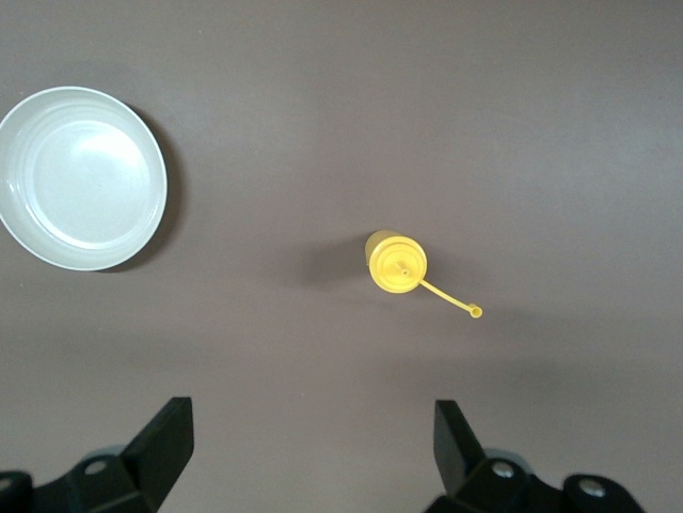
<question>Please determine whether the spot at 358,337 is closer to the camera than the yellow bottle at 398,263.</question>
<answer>No</answer>
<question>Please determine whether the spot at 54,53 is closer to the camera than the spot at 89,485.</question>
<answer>No</answer>
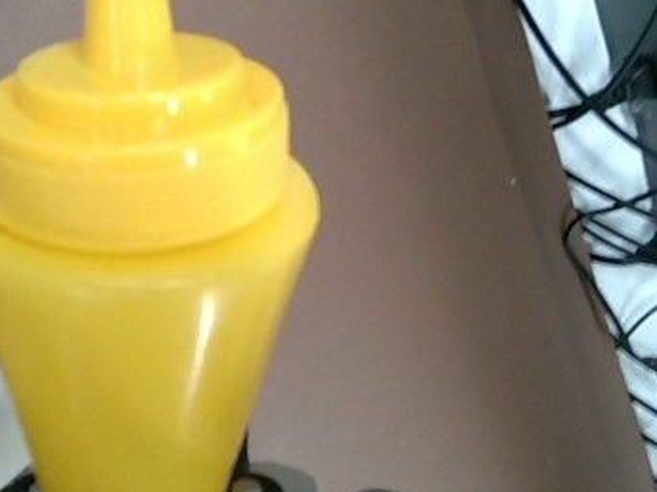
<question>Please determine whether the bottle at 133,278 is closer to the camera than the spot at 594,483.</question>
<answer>Yes</answer>
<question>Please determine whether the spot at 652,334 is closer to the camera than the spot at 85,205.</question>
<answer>No</answer>
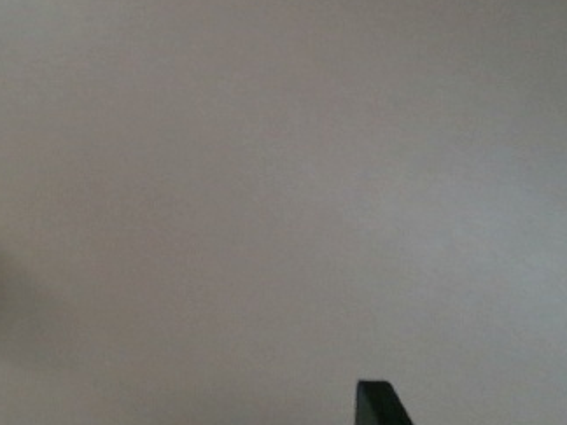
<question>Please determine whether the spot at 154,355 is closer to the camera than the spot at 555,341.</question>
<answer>Yes</answer>
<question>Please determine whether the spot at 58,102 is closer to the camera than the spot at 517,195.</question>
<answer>Yes</answer>
